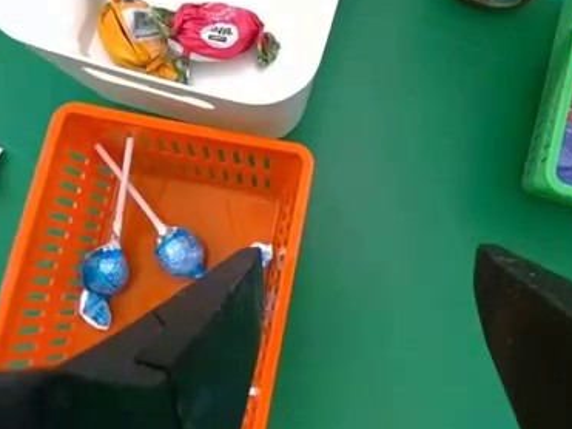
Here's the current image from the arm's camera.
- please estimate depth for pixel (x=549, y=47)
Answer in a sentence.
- The depth of pixel (x=549, y=47) is 28.2 cm.
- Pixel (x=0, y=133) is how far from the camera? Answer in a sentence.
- The distance from the camera to pixel (x=0, y=133) is 27.7 cm.
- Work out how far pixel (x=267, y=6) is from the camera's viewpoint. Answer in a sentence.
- Along the camera's viewing axis, pixel (x=267, y=6) is 27.8 cm out.
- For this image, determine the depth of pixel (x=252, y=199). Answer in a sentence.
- The distance between the lens and pixel (x=252, y=199) is 26.5 cm.
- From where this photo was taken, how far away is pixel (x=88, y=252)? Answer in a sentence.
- The image puts pixel (x=88, y=252) at a depth of 25.2 cm.
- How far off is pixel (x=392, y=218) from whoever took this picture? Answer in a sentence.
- The range from the camera to pixel (x=392, y=218) is 26.8 cm.
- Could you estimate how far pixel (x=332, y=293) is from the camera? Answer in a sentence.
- The distance between the camera and pixel (x=332, y=293) comes out to 26.2 cm.
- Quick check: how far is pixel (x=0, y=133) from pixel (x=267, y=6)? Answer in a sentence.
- The estimated distance from pixel (x=267, y=6) to pixel (x=0, y=133) is 16.0 cm.
